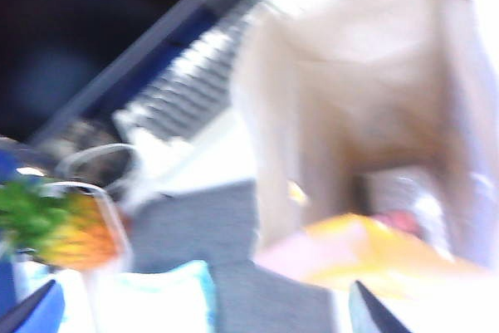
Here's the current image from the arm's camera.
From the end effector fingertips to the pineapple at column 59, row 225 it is 0.430 m.
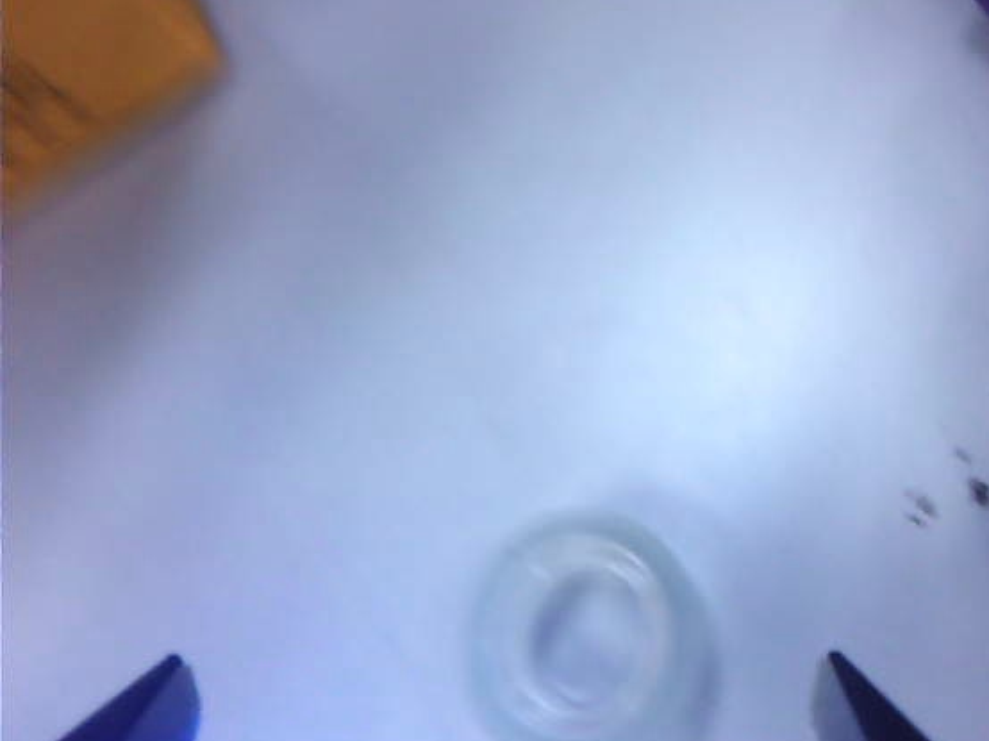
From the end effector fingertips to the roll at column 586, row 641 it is 0.080 m.
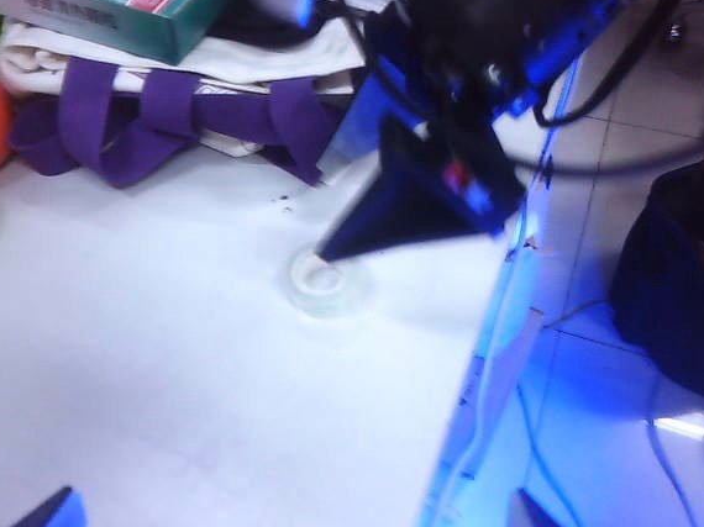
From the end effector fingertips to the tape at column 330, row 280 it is 0.258 m.
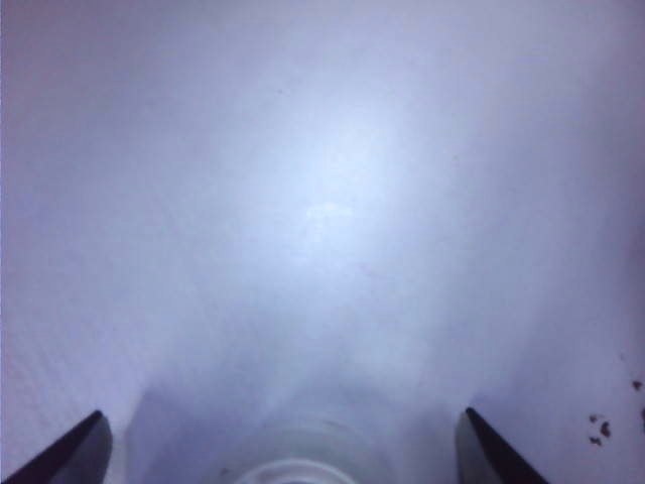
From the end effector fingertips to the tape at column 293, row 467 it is 0.018 m.
